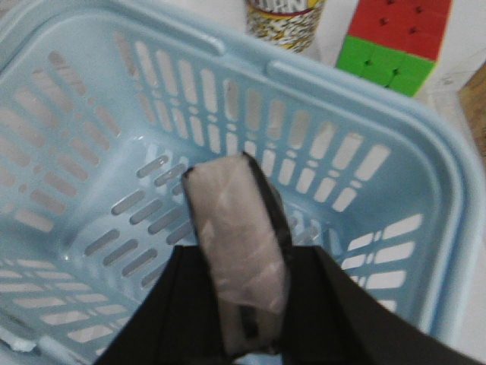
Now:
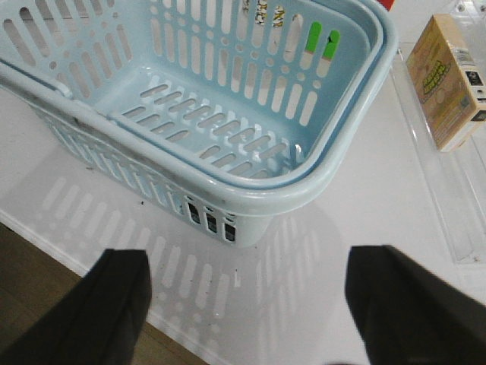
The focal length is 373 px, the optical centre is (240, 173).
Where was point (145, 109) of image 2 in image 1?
[144, 194]
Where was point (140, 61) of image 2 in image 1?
[132, 131]
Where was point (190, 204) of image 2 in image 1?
out of view
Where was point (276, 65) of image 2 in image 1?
[301, 157]
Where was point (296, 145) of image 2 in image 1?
[330, 229]
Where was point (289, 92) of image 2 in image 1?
[319, 182]
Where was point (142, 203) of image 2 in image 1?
hidden
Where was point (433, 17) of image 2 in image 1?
out of view
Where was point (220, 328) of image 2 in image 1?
out of view
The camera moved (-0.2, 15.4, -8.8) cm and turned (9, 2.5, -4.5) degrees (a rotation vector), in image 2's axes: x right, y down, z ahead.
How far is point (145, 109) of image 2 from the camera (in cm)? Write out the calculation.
Match in image 1: (144, 194)
Lens distortion: small
Without the rotation = (144, 194) rotated by (-9, -2.5, 4.5) degrees = (121, 246)
Disparity in y = 246 − 109 = 137 px
Pixels from centre = 246 − 173 = 73 px
Depth = (focal length × move down − pixels from centre × move ahead) ÷ disparity = (373 × 15.4 − 73 × (-8.8)) ÷ 137 = (5744.2 − (-642.4)) ÷ 137 = 6386.6 ÷ 137 = 46.6 cm
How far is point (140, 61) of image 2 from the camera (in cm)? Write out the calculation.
Match in image 1: (132, 131)
Lens distortion: small
Without the rotation = (132, 131) rotated by (-9, -2.5, 4.5) degrees = (116, 181)
Disparity in y = 181 − 61 = 120 px
Pixels from centre = 181 − 173 = 8 px
Depth = (focal length × move down − pixels from centre × move ahead) ÷ disparity = (373 × 15.4 − 8 × (-8.8)) ÷ 120 = (5744.2 − (-70.4)) ÷ 120 = 5814.6 ÷ 120 = 48.5 cm
